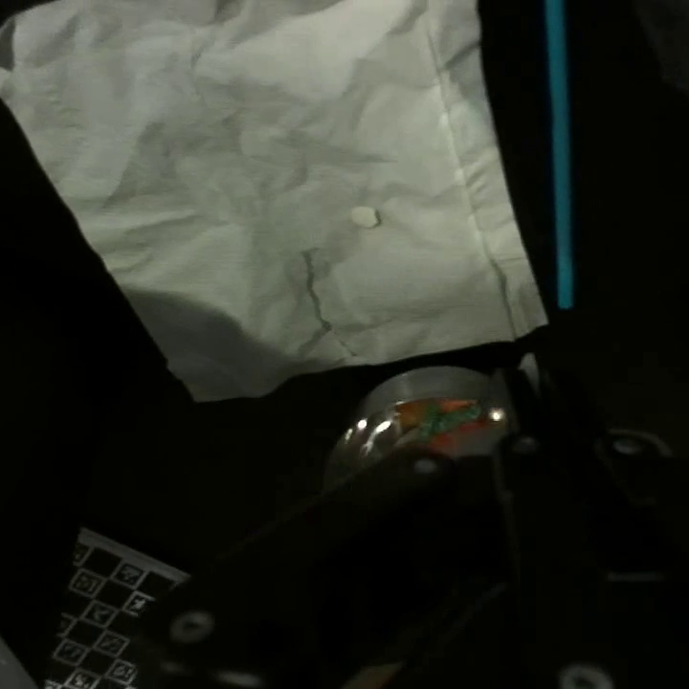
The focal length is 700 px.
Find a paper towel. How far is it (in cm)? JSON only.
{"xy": [235, 163], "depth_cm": 31.1}
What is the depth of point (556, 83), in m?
0.29
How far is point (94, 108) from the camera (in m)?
0.30
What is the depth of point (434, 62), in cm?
28.2
